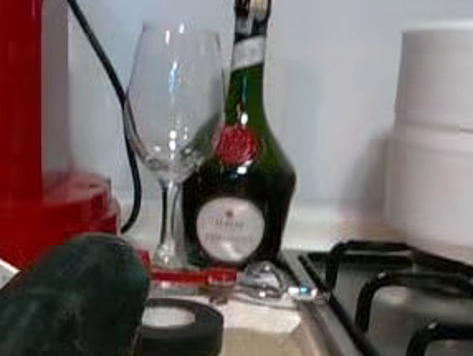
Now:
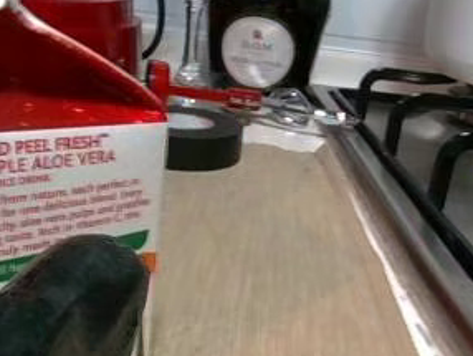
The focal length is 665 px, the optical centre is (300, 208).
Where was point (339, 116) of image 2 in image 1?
[312, 292]
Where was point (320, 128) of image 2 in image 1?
[293, 302]
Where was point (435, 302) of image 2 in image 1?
out of view
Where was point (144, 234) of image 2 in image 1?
out of view
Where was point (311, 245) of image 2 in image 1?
out of view
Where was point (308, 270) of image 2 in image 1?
out of view
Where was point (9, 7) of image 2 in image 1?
out of view
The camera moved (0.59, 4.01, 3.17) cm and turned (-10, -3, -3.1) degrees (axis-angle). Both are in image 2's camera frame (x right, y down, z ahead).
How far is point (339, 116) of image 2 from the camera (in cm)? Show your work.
In image 1: (312, 292)
Lens distortion: small
Without the rotation = (312, 292) rotated by (10, 3, 3.1) degrees = (345, 177)
Disparity in y = 177 - 116 = 61 px
Pixels from centre = 177 - 208 = -31 px
Depth = (focal length × move down - pixels from centre × move ahead) / disparity = (665 × 4.01 - (-31) × 3.17) / 61 = (2666.65 - (-98.27)) / 61 = 2764.92 / 61 = 45.3 cm
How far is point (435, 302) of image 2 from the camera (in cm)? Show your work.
In image 1: out of view, so can't triangulate
Depth by eye ≈ 23.5 cm
